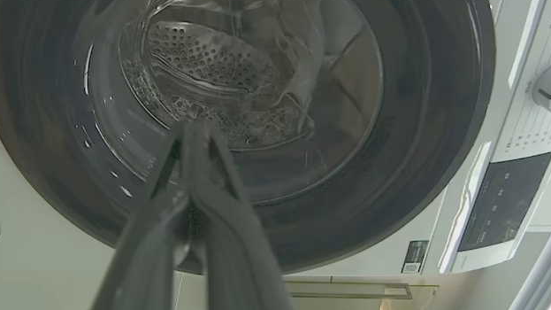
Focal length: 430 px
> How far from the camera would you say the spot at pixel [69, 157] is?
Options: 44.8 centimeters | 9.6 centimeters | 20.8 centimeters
44.8 centimeters
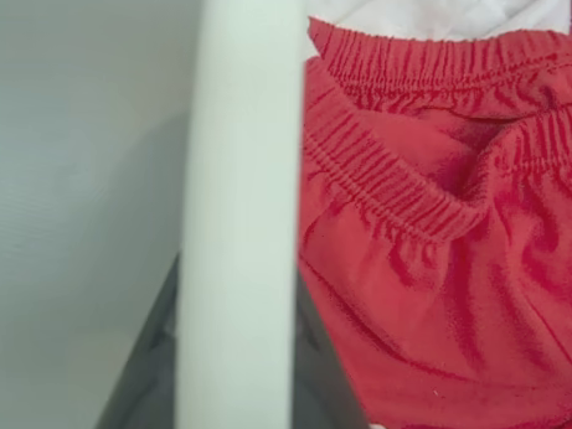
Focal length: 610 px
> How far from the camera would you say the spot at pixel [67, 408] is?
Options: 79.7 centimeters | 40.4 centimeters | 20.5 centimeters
20.5 centimeters
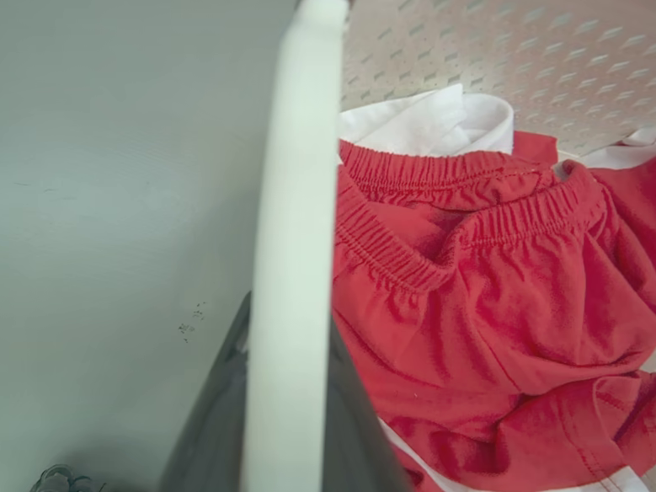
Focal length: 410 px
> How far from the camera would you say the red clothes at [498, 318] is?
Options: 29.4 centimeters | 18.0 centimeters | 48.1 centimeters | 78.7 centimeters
18.0 centimeters
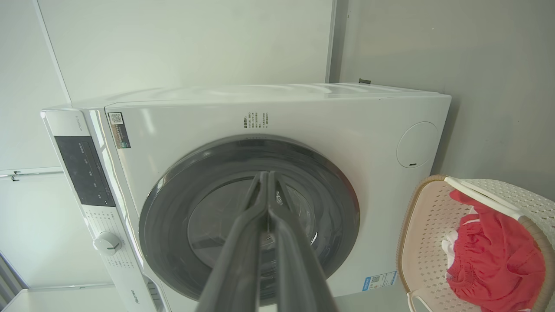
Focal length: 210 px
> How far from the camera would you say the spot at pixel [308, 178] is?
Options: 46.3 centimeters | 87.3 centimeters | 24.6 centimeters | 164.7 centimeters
46.3 centimeters
